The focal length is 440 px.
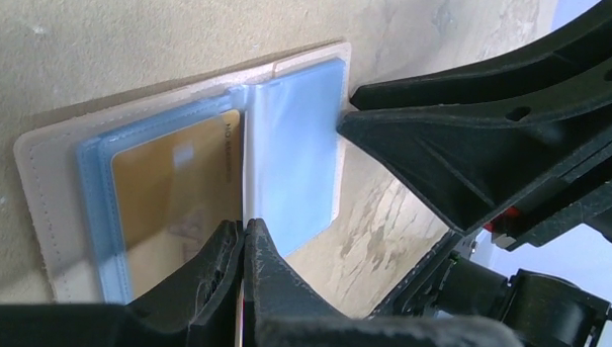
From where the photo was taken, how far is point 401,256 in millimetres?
406

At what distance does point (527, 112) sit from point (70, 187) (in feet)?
0.550

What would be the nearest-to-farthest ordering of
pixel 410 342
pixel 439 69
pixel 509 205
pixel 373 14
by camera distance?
pixel 410 342
pixel 509 205
pixel 373 14
pixel 439 69

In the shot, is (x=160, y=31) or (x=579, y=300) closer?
(x=160, y=31)

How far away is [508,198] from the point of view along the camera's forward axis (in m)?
0.193

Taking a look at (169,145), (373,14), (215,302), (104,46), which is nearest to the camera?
(215,302)

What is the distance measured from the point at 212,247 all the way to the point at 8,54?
0.232 ft

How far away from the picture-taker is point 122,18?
0.399ft

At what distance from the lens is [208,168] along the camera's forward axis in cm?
16.6

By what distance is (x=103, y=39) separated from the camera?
11.9 cm

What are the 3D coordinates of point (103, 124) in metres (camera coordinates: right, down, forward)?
(-0.062, -0.015, 0.128)

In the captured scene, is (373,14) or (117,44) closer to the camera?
(117,44)

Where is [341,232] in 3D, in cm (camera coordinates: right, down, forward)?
(2.2, 3.8, 28.8)

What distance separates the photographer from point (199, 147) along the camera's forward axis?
15.9 centimetres

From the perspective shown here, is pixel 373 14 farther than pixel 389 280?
No

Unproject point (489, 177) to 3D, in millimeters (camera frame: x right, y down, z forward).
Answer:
(81, 2, 201)

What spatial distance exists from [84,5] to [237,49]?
0.198 ft

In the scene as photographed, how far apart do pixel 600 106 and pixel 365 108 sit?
0.343ft

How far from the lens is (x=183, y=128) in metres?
0.150

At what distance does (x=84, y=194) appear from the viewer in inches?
5.08

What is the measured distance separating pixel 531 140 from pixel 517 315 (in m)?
0.297

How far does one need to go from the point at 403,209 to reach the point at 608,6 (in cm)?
21.2

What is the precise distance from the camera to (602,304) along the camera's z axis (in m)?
0.405
